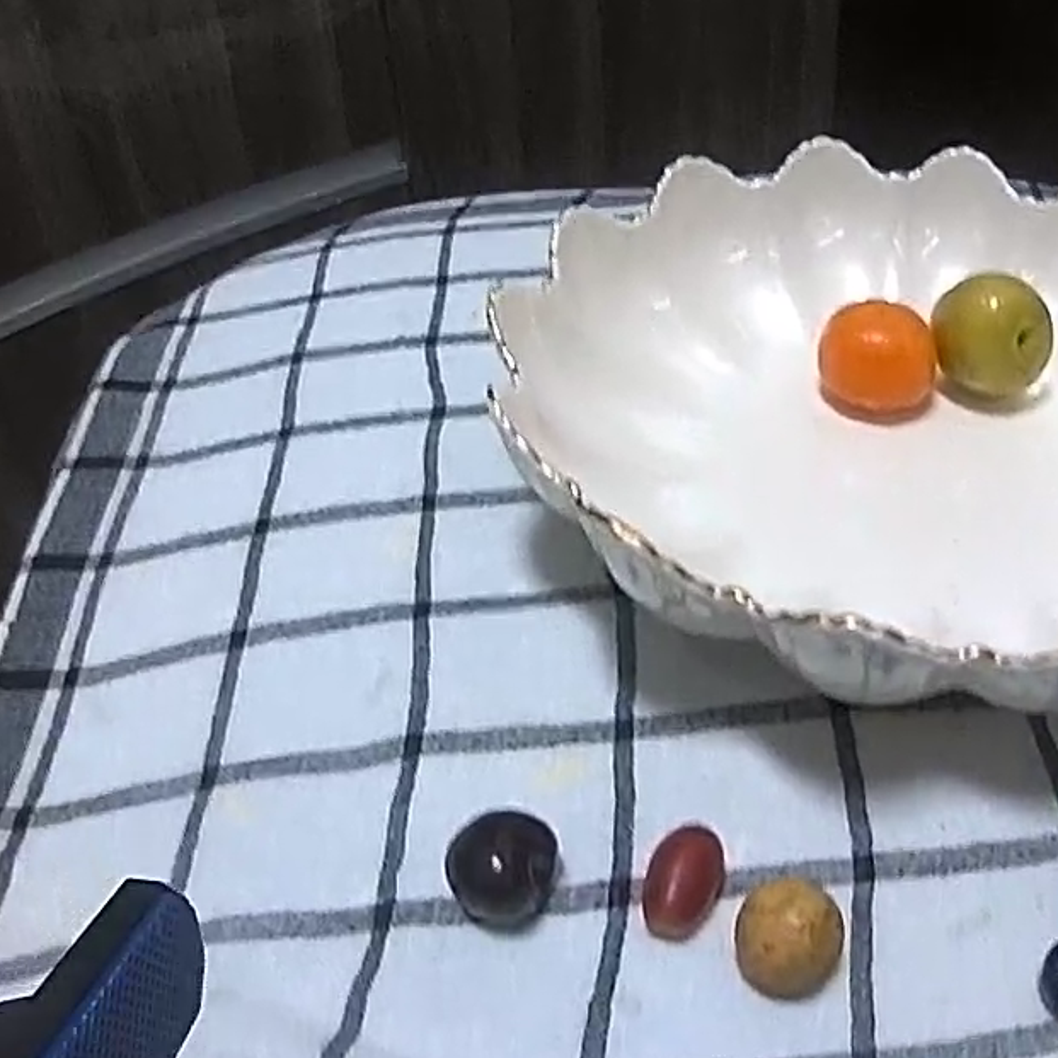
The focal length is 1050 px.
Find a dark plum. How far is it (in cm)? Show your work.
Position in the image: (501, 869)
Endpoints: (464, 909), (548, 825)
Apparent span = √((548 - 464)² + (909 - 825)²) = 119 px
Actual span ≈ 2.9 cm
Distance from the camera = focal length × actual span / apparent span = 1050 × 2.9 / 119 = 25.6 cm
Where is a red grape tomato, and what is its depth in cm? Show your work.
Position in the image: (684, 883)
Endpoints: (665, 937), (703, 824)
Apparent span = √((703 - 665)² + (937 - 824)²) = 119 px
Actual span ≈ 2.9 cm
Distance from the camera = focal length × actual span / apparent span = 1050 × 2.9 / 119 = 25.6 cm
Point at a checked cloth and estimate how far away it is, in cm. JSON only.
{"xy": [339, 730], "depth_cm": 29.4}
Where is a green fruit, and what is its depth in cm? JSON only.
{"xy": [990, 341], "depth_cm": 35.9}
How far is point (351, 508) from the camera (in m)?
0.36
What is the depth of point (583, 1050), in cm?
22.6
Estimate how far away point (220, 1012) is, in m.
0.23
